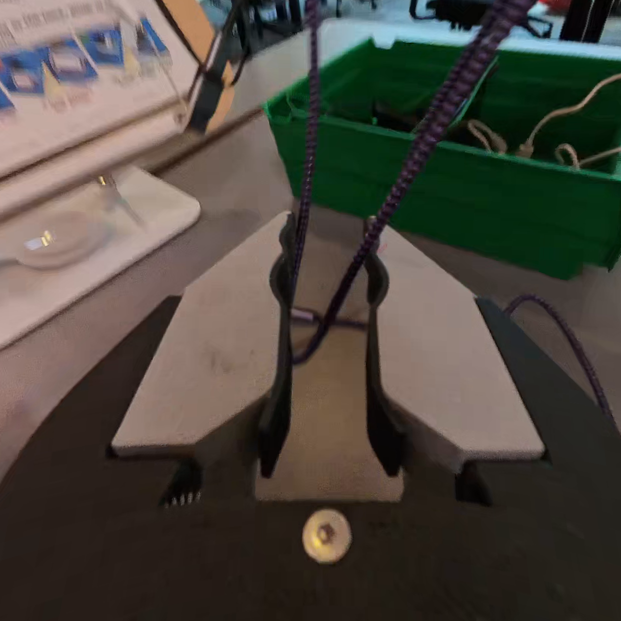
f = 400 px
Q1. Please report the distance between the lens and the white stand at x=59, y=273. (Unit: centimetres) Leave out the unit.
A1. 36.9

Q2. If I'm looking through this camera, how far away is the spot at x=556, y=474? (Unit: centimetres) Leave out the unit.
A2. 6.2

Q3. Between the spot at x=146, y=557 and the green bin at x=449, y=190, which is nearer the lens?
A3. spot at x=146, y=557

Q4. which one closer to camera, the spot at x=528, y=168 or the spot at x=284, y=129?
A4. spot at x=528, y=168

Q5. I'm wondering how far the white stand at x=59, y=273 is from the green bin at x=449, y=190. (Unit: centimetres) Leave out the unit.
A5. 34.2

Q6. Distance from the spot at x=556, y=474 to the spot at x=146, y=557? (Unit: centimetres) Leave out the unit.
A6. 5.7

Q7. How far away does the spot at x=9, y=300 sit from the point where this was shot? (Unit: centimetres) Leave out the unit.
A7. 35.3

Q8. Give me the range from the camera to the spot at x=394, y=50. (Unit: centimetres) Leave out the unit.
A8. 41.8

